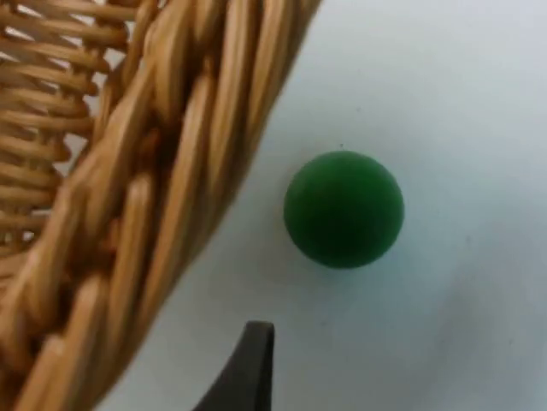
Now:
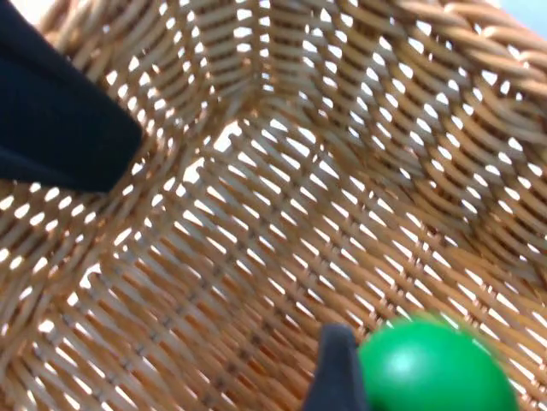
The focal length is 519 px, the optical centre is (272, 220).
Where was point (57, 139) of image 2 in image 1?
out of view
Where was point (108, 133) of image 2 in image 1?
out of view
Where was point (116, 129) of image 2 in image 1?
out of view
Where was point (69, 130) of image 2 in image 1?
out of view
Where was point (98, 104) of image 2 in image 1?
out of view
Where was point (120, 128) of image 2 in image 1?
out of view
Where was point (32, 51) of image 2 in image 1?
out of view
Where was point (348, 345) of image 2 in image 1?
on the gripper
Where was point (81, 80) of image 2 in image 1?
out of view
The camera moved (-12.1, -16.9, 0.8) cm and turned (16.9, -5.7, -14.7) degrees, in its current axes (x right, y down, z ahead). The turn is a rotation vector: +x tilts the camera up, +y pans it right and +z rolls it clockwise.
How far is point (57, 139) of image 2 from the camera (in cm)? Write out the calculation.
In image 1: out of view, so can't triangulate
Depth by eye ≈ 13.6 cm
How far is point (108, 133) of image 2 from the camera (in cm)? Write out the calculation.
In image 1: out of view, so can't triangulate
Depth by eye ≈ 14.8 cm
